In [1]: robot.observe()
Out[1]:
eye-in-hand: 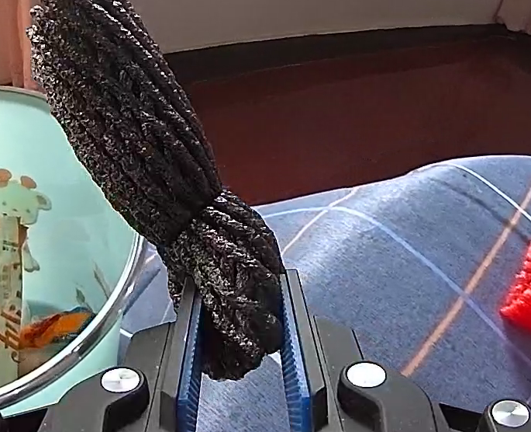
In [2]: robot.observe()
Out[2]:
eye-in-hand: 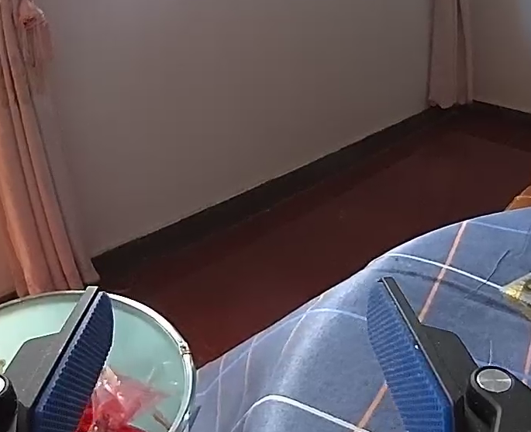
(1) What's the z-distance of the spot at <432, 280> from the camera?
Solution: 368 millimeters
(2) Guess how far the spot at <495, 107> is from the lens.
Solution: 2384 millimeters
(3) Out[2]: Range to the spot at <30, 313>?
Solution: 378 millimeters
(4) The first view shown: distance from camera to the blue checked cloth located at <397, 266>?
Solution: 220 millimeters
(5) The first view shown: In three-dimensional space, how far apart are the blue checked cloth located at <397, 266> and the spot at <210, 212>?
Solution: 131 millimeters
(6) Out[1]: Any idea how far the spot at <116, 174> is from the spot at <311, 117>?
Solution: 1306 millimeters
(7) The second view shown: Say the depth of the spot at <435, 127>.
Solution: 2451 millimeters
